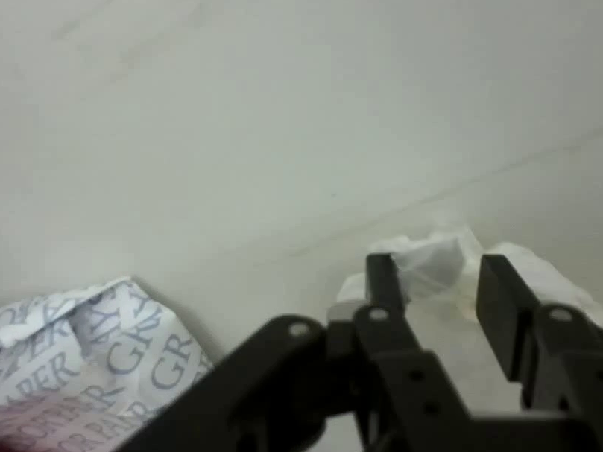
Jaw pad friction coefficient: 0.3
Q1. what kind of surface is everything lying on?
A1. A pale, faintly veined surface

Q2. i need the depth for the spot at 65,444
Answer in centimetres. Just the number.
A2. 25.1

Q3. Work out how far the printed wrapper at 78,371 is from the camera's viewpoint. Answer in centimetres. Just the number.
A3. 20.1

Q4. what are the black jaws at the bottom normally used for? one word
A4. Gripping

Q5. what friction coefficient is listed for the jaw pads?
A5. The jaw pads' friction coefficient is listed as 0.3.

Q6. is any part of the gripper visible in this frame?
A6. Yes, it is.

